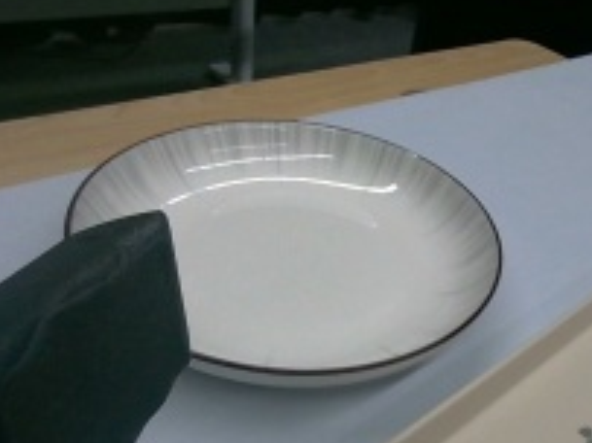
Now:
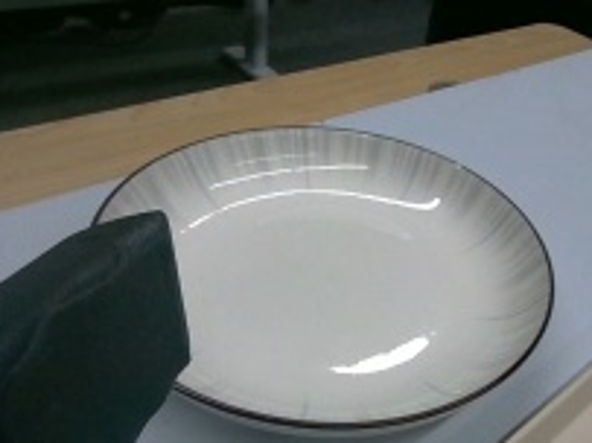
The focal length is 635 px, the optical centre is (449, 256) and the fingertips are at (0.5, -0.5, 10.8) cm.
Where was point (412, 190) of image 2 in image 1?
[378, 179]
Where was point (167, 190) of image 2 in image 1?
[145, 172]
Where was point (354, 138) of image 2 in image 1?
[323, 132]
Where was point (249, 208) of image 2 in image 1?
[222, 191]
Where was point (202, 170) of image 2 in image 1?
[179, 156]
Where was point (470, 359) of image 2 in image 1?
[422, 327]
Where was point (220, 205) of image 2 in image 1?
[194, 187]
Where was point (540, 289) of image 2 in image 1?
[490, 266]
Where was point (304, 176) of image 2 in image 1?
[275, 164]
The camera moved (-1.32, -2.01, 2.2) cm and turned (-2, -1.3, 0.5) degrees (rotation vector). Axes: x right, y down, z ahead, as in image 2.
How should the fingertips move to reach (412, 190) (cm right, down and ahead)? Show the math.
In image 1: (378, 179)
Lens distortion: small
Corrected for the turn = (378, 179) rotated by (2, 1.3, -0.5) degrees = (391, 157)
Shift in y = 157 − 190 = -33 px
Pixels from centre = 157 − 256 = -99 px
Depth = (focal length × move down − pixels from centre × move ahead) ÷ shift = (635 × (-2.01) − (-99) × 2.2) ÷ (-33) = (-1276.35 − (-217.8)) ÷ (-33) = -1058.55 ÷ (-33) = 32.1 cm
Right of the camera = (x − centre x) × depth ÷ focal length = (412 − 449) × 32.1 ÷ 635 = -1.9 cm
Down from the camera = (y − centre y) × depth ÷ focal length = (190 − 256) × 32.1 ÷ 635 = -3.3 cm
Offset = (right, down, depth) − fingertips = (-1.9, -3.3, 32.1) − (0.5, -0.5, 10.8) = (-2.4, -2.8, 21.3) cm
Would the fingertips close on that exact spot? no
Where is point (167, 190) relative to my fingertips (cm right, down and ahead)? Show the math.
In image 1: (145, 172)
Lens distortion: small
Corrected for the turn = (145, 172) rotated by (2, 1.3, -0.5) degrees = (160, 153)
Shift in y = 153 − 190 = -37 px
Pixels from centre = 153 − 256 = -103 px
Depth = (focal length × move down − pixels from centre × move ahead) ÷ shift = (635 × (-2.01) − (-103) × 2.2) ÷ (-37) = (-1276.35 − (-226.6)) ÷ (-37) = -1049.75 ÷ (-37) = 28.4 cm
Right of the camera = (x − centre x) × depth ÷ focal length = (167 − 449) × 28.4 ÷ 635 = -12.6 cm
Down from the camera = (y − centre y) × depth ÷ focal length = (190 − 256) × 28.4 ÷ 635 = -3.0 cm
Offset = (right, down, depth) − fingertips = (-12.6, -3.0, 28.4) − (0.5, -0.5, 10.8) = (-13.1, -2.5, 17.6) cm
Would the fingertips close on that exact spot? no
